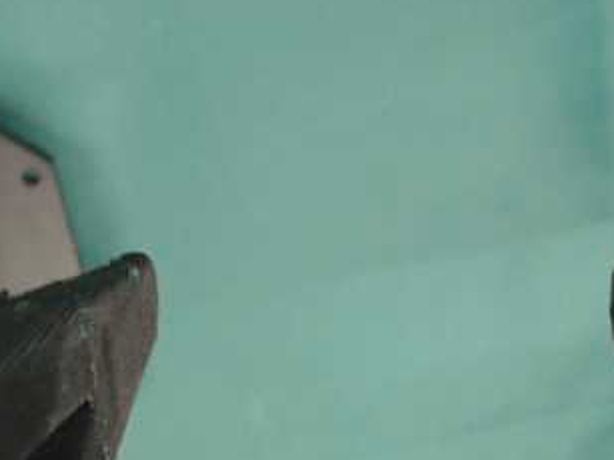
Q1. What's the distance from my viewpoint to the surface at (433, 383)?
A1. 17.9 in from the camera.

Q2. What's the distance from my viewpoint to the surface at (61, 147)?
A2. 16.0 in from the camera.

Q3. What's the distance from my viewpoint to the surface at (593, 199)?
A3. 17.1 in from the camera.

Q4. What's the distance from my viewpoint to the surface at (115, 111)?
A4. 15.9 in from the camera.

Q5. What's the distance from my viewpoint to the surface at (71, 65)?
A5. 15.6 in from the camera.

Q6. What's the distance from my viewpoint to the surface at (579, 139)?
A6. 16.7 in from the camera.

